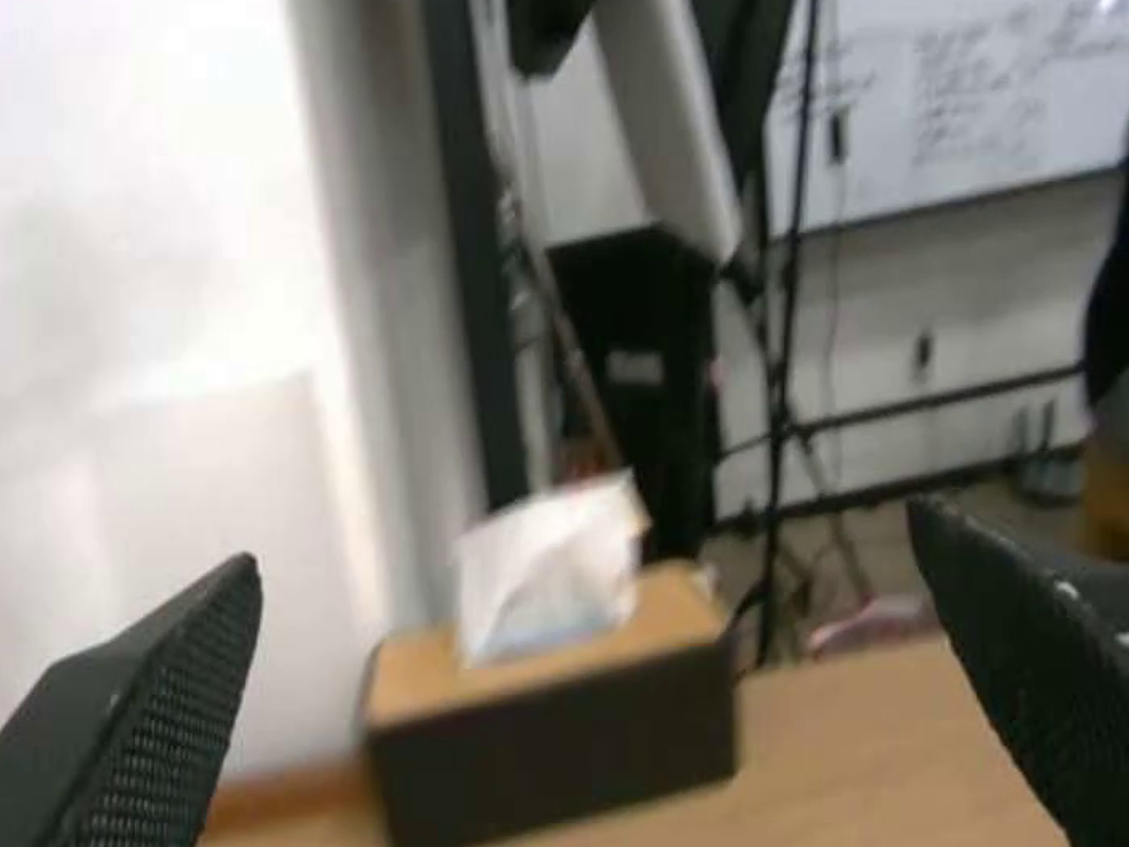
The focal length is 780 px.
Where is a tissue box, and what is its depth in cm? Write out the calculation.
Pixel: (547, 703)
Endpoints: (366, 760), (733, 662)
Span in pixels = sqrt((733 - 366)^2 + (760 - 662)^2) = 380 px
Actual span ≈ 22.6 cm
Distance = focal length * actual span / span in pixels = 780 * 22.6 / 380 = 46.4 cm
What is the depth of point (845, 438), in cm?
265.0
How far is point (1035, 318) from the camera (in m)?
2.562
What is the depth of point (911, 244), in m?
2.514
